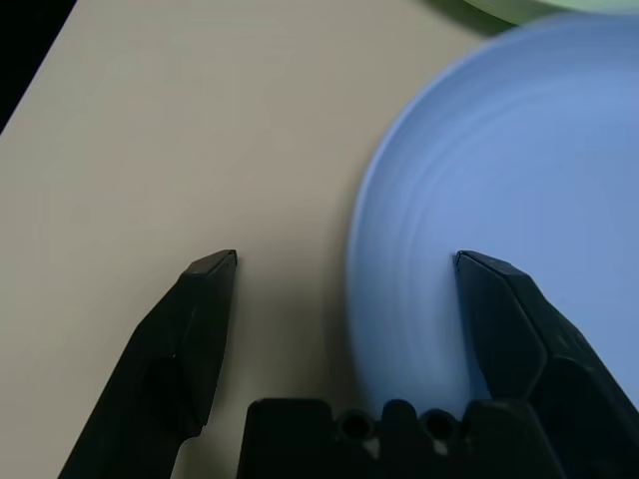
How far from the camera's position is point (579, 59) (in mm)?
152

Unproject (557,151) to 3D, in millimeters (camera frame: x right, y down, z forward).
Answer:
(89, -34, 146)

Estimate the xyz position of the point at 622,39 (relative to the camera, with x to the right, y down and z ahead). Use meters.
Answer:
(0.117, -0.078, 0.152)

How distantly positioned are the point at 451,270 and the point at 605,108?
0.095 meters

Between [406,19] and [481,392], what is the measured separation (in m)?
0.167

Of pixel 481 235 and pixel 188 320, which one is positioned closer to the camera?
pixel 188 320

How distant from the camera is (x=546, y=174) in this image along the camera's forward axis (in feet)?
0.470

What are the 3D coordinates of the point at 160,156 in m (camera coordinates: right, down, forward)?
(-0.062, -0.033, 0.152)

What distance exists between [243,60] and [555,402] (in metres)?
0.170

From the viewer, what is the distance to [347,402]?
117 millimetres

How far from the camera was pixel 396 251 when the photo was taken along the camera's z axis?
0.131m

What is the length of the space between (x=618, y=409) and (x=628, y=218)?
4.05 inches

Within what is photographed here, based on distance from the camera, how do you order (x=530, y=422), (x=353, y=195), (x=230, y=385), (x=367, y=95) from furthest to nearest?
1. (x=367, y=95)
2. (x=353, y=195)
3. (x=230, y=385)
4. (x=530, y=422)

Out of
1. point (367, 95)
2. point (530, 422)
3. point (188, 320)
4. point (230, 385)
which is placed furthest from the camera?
point (367, 95)

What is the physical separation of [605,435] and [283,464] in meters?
0.055

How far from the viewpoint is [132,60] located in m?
0.176

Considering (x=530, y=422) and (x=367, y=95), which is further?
(x=367, y=95)

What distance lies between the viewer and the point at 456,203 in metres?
0.139

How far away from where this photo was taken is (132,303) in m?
0.127

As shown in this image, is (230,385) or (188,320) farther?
(230,385)

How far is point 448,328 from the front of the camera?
12.1 cm

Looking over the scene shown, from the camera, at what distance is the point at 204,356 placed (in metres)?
0.089

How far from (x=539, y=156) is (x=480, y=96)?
3.1 centimetres
